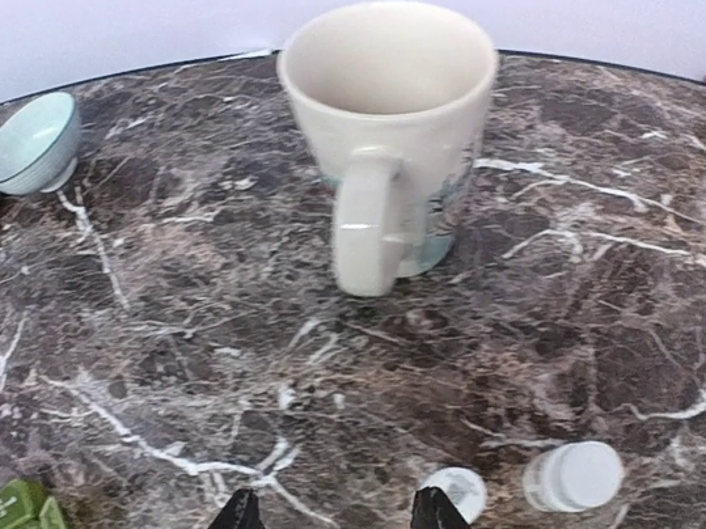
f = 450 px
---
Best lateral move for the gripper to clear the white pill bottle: left.
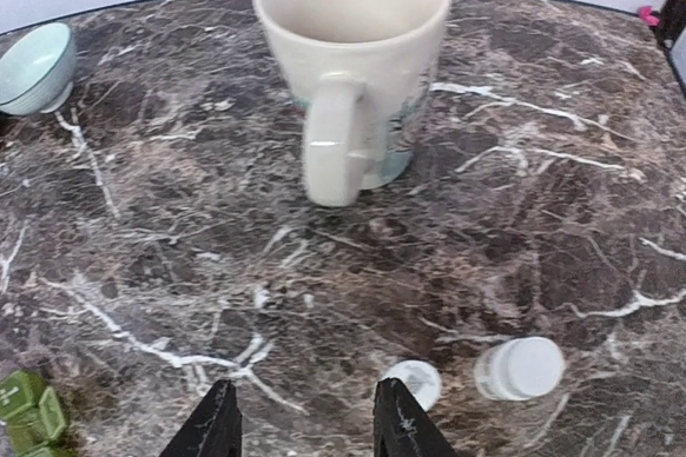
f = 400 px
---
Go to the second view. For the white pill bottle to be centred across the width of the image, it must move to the left.
